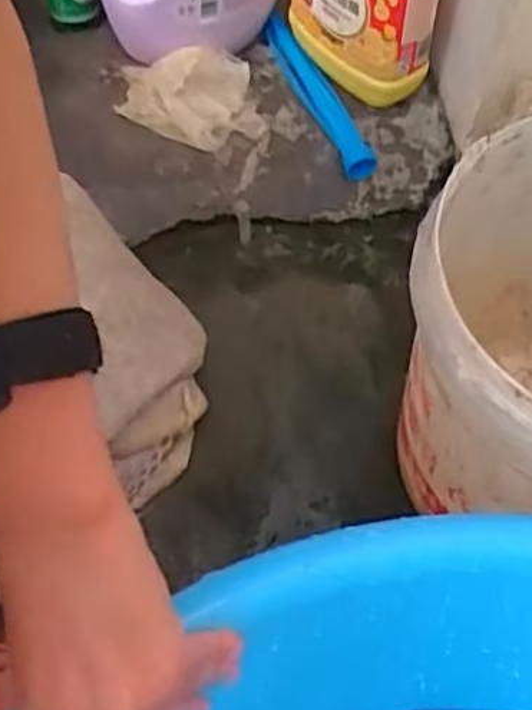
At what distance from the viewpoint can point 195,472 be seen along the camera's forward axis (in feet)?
2.169

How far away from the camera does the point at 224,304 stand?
737 mm

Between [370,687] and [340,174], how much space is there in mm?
473

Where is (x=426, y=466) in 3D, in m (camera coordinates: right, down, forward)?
(0.106, 0.074, 0.591)

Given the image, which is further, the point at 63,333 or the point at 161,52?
the point at 161,52

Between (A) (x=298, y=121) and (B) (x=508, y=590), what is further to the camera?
(A) (x=298, y=121)

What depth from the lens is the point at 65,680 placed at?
0.329 m

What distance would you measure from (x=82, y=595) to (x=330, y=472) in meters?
0.350

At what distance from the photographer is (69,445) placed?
318mm

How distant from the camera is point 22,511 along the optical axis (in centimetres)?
32.0

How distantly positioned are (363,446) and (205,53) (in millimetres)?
396

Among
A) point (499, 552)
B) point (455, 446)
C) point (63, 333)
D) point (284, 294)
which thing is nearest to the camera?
point (63, 333)

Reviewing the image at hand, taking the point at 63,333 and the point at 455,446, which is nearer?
the point at 63,333

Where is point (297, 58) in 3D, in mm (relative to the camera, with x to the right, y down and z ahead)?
(30, -285, 856)

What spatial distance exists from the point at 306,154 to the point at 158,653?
56.5 cm

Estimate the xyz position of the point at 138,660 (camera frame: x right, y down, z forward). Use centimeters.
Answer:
(-4.7, 11.3, 33.1)

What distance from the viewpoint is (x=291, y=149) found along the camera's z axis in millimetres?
809

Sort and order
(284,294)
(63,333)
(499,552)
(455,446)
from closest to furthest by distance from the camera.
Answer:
(63,333)
(499,552)
(455,446)
(284,294)

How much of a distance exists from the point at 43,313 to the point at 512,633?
286 millimetres

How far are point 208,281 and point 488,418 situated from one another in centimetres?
34.5

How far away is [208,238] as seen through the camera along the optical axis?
781 millimetres

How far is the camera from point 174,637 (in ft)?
1.118

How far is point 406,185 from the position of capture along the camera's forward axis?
804 mm
